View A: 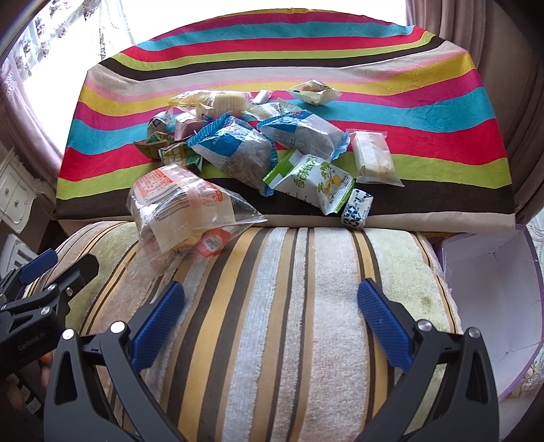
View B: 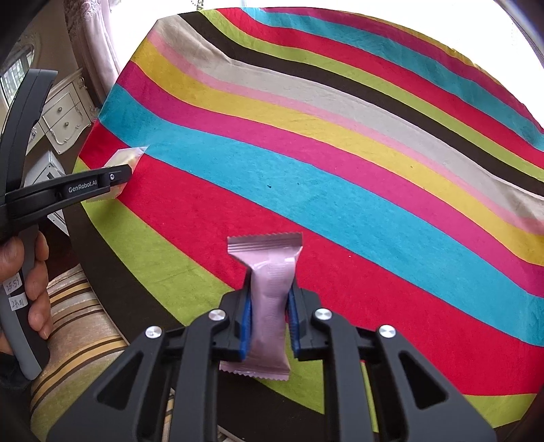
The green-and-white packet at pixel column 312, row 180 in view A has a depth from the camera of seventeen centimetres.
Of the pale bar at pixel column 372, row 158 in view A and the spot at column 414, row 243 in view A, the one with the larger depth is the pale bar at pixel column 372, row 158 in view A.
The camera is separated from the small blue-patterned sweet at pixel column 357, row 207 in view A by seventeen centimetres.
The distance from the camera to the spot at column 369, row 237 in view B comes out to fifteen centimetres.
